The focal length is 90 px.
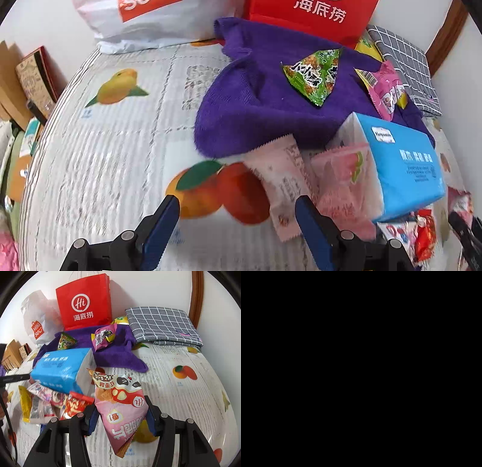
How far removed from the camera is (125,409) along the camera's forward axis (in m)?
0.080

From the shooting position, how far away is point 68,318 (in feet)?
1.011

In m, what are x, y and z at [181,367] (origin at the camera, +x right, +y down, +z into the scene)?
(0.160, -0.018, 0.216)

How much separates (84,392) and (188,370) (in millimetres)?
257

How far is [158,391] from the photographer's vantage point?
0.561ft

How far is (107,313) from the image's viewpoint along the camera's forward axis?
31.7 centimetres

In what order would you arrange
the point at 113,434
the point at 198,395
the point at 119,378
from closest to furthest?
the point at 113,434 → the point at 119,378 → the point at 198,395

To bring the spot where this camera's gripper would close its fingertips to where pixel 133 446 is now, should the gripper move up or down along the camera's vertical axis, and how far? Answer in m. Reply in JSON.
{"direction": "down", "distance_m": 0.071}

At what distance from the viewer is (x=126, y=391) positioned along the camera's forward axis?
90 mm

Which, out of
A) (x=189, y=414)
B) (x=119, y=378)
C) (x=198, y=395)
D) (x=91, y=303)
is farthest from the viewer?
(x=91, y=303)

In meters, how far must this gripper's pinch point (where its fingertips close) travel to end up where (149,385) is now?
0.077

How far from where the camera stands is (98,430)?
0.125 metres

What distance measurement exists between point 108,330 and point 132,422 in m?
0.248

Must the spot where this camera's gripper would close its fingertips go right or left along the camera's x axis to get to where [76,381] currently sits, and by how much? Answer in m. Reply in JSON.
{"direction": "left", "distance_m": 0.075}

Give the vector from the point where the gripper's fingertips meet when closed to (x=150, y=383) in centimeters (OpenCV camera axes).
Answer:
(5.6, -1.7, 5.7)

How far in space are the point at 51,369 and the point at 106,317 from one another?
29.7cm

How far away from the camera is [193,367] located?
21.4cm

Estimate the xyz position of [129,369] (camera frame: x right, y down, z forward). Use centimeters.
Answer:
(1.6, -1.0, 21.5)

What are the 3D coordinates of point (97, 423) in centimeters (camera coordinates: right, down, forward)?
(-4.1, 8.1, 13.4)

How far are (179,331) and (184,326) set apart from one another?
76mm

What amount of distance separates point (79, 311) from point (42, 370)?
0.294m

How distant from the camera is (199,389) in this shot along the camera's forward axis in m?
0.164

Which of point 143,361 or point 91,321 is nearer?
point 143,361

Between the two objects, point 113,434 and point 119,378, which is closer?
point 113,434

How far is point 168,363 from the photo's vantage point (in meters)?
0.226

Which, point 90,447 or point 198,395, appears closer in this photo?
point 90,447

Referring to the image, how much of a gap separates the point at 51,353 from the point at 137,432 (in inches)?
10.12
